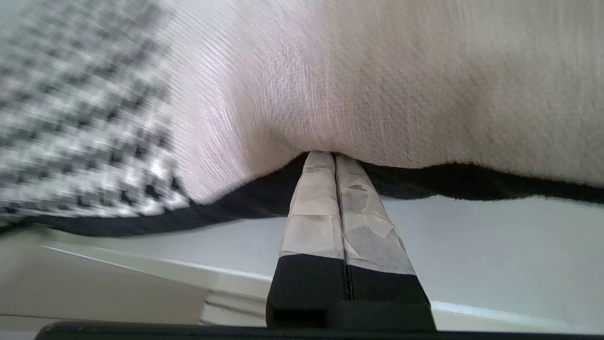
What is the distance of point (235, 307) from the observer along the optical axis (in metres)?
0.670

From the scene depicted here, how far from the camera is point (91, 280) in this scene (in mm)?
460

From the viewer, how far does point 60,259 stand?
42.3cm

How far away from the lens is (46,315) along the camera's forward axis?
0.410 metres

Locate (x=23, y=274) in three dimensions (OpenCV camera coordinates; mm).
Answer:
(-351, 133, 389)

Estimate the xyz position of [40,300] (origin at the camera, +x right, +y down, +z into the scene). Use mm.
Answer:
(-343, 173, 404)

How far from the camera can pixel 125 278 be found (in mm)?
508

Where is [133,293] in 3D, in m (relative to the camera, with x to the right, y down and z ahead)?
(-0.283, 0.212, 0.520)

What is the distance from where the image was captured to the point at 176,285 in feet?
1.978

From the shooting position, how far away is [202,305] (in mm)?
663

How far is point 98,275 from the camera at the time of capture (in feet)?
1.536

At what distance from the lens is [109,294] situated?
19.05 inches
